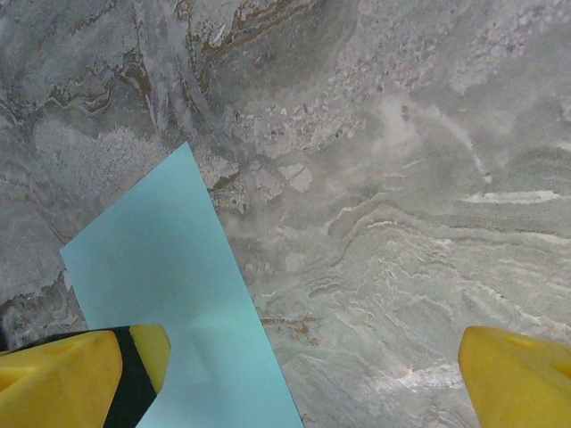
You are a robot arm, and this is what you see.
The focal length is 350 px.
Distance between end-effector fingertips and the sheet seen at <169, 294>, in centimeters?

Roughly 14.5cm.

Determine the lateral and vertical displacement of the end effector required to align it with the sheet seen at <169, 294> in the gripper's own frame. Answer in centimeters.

Left 7.4cm, down 6.6cm.

